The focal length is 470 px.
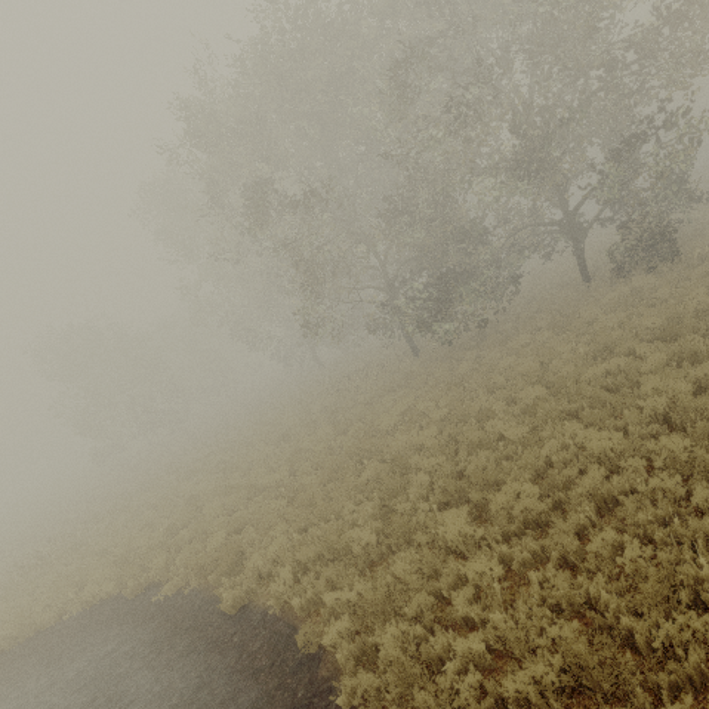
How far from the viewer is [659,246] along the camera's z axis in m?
17.8

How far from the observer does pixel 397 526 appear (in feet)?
26.7

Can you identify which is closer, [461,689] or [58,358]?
[461,689]

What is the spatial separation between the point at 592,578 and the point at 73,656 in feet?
37.8

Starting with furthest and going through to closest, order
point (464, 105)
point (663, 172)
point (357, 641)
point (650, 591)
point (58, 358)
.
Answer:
point (58, 358) > point (663, 172) > point (464, 105) > point (357, 641) > point (650, 591)

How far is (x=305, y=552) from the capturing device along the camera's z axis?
8733 millimetres

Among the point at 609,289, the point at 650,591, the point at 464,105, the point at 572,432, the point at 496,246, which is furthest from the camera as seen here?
the point at 496,246

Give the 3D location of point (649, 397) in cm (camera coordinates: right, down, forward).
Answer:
(531, 78, 807)

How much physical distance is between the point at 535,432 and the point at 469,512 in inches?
106

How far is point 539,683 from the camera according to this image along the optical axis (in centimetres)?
432

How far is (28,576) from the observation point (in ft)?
59.6

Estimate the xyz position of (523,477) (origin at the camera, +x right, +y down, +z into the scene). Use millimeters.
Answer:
(2954, 2154, 7899)

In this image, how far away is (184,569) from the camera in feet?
40.3

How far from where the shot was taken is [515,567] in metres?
6.18

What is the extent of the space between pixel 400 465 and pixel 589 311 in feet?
30.1

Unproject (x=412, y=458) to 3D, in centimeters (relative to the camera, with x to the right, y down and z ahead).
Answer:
(142, 252, 1116)

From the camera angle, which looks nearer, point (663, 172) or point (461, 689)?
point (461, 689)

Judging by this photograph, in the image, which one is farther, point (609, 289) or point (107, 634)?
point (609, 289)

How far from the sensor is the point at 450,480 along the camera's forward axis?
8648mm

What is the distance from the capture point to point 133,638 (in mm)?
10237
